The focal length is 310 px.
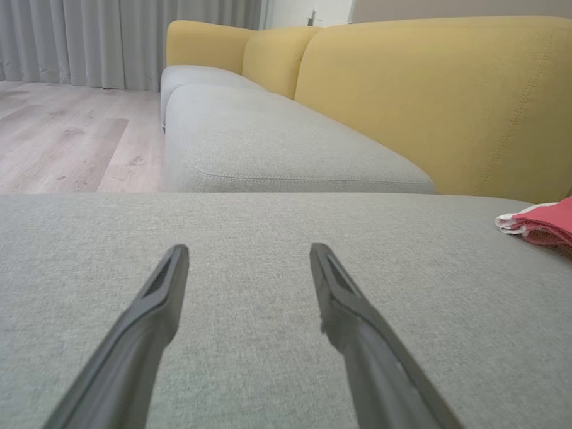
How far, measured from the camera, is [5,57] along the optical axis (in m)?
2.57

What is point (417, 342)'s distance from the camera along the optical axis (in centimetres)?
19.1

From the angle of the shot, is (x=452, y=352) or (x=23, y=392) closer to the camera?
(x=23, y=392)

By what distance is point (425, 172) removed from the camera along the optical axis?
0.79m

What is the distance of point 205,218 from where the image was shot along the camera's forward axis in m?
0.28

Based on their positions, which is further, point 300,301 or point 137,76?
point 137,76

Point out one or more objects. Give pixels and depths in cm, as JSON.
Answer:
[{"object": "pale wood floor", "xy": [2, 133], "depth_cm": 141.0}, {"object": "grey sofa seat", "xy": [272, 145], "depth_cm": 62.1}]

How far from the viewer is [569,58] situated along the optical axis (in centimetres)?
59.6

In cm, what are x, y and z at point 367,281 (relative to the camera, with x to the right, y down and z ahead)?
(5.9, 5.0, 23.4)

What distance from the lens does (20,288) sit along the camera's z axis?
16.4cm

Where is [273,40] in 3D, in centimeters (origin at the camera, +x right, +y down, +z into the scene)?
(-8.0, -102.5, 185.0)

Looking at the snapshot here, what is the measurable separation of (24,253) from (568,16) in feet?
3.85

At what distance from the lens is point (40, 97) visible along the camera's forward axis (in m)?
2.21

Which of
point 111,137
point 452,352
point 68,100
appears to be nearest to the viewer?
point 452,352

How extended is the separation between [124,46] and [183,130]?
9.665 ft

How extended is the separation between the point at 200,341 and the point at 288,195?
252 mm

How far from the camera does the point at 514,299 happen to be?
25.1 centimetres

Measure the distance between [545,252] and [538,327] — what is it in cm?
16.0
